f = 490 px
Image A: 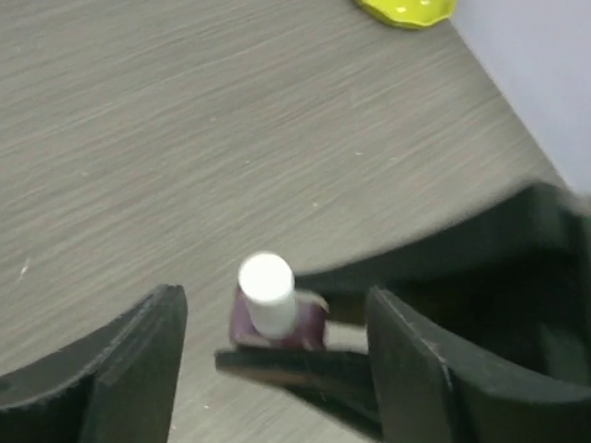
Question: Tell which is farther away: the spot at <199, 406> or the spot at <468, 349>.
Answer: My answer is the spot at <199, 406>.

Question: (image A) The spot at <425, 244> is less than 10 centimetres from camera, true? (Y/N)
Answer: N

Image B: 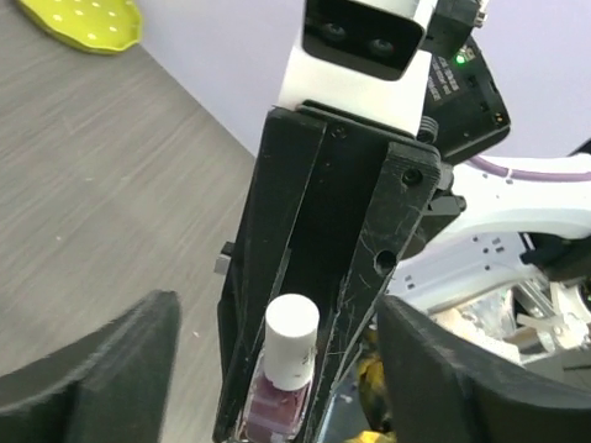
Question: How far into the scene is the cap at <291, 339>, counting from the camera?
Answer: That's 13.7 centimetres.

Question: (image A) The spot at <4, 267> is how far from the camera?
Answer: It's roughly 43.8 centimetres from the lens.

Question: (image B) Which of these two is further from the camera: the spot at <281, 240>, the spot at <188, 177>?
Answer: I think the spot at <188, 177>.

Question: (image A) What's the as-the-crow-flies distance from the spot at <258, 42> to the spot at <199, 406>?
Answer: Looks like 43.4 centimetres.

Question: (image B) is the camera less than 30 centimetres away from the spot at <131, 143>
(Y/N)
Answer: N

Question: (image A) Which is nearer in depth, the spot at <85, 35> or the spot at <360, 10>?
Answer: I'd say the spot at <85, 35>.

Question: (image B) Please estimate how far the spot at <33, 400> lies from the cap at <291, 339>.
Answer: Looks like 8.3 centimetres.

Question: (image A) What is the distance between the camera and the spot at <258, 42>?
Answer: Close to 61.4 centimetres.

